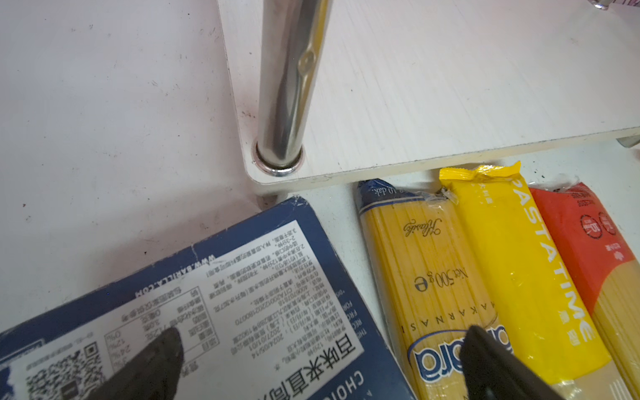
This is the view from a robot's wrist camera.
[request] Tell me if the wider blue box at pixel (194, 330) is farther away than point (418, 163). Return JSON.
[reply] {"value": false}
[request] I'm trying to tell which is farther from the camera, the wide dark-blue cardboard box at pixel (220, 287) or point (535, 124). Return JSON.
[reply] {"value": "point (535, 124)"}
[request] Which object, point (80, 318) or point (22, 252), has more distance to the camera? Return JSON.
[reply] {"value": "point (22, 252)"}
[request] How far does the wide dark-blue cardboard box at pixel (220, 287) sit from point (22, 252) in meters? Return JSON.
[reply] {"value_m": 0.151}
[request] How much farther from the viewer is point (367, 285) than point (247, 117) in meters? Return JSON.
[reply] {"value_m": 0.045}
[request] How far apart are point (535, 124) and the wider blue box at pixel (194, 330) in real space, point to point in meters? Return JSON.
[reply] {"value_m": 0.285}
[request] depth of point (192, 380)
Give it in meters. Return JSON.
[reply] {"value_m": 0.111}
[request] Can you estimate how far point (192, 380) is from point (418, 163) in meters? Return JSON.
[reply] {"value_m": 0.169}
